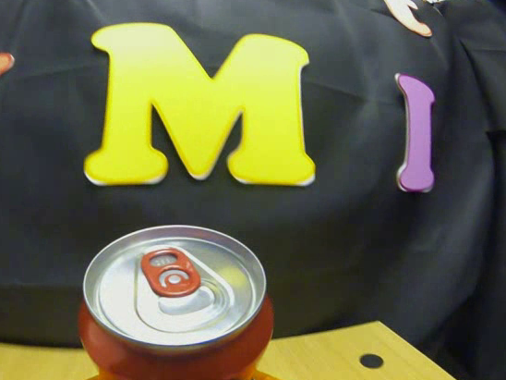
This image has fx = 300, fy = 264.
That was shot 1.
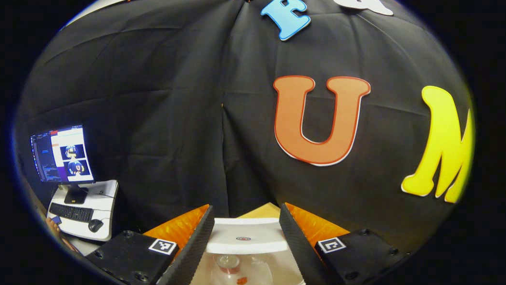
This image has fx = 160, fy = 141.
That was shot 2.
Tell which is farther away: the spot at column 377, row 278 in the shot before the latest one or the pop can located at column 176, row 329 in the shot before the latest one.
spot at column 377, row 278 in the shot before the latest one
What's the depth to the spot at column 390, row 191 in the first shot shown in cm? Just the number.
55.7
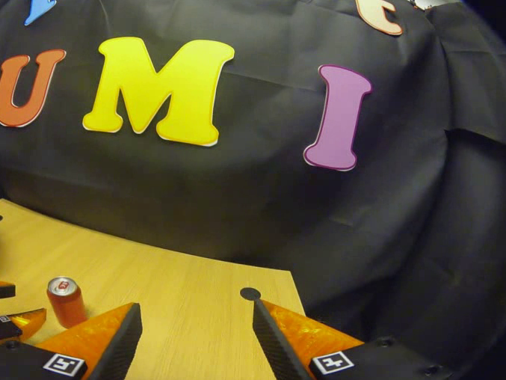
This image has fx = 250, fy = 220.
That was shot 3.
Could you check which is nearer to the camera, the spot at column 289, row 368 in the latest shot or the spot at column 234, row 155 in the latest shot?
spot at column 289, row 368 in the latest shot
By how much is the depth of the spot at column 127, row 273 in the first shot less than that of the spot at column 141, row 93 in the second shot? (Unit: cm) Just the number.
41.0
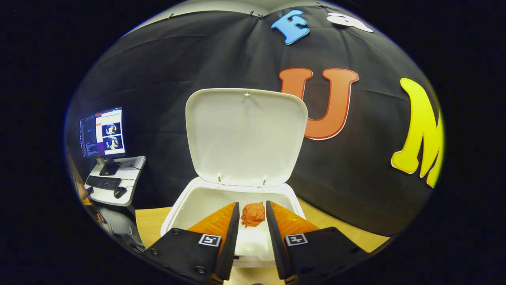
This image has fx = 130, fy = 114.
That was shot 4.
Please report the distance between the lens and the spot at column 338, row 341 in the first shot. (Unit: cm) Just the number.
53.0
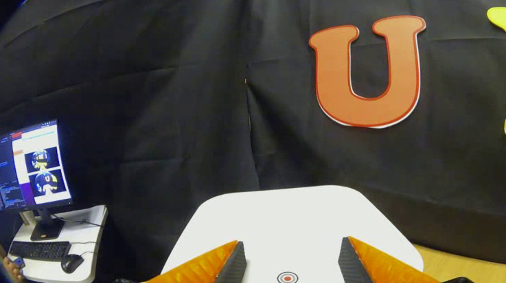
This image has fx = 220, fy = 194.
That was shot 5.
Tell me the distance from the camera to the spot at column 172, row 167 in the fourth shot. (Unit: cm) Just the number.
75.1
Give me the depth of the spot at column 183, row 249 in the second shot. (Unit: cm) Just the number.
6.5
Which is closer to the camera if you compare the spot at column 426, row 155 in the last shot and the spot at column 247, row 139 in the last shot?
spot at column 426, row 155 in the last shot
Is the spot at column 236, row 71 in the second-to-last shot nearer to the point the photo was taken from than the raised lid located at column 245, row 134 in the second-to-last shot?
no
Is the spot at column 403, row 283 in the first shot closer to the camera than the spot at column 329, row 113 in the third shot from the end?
no
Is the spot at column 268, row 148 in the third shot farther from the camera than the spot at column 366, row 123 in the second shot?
yes
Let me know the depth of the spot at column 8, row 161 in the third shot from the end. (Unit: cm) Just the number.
44.0
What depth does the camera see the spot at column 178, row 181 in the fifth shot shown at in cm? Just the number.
71.7
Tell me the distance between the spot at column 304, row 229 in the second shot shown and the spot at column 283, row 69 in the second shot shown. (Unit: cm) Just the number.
51.3
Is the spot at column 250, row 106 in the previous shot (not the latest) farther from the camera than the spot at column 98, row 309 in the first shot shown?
yes
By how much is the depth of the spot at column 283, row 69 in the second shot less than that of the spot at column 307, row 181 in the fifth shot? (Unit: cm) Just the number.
15.8
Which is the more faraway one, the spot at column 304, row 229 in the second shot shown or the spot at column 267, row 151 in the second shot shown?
spot at column 267, row 151 in the second shot shown
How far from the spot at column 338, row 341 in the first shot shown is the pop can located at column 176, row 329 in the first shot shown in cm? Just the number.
58.7
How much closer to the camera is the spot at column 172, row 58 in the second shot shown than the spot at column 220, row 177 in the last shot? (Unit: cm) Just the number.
23.9
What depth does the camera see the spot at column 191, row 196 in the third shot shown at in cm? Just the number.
56.2
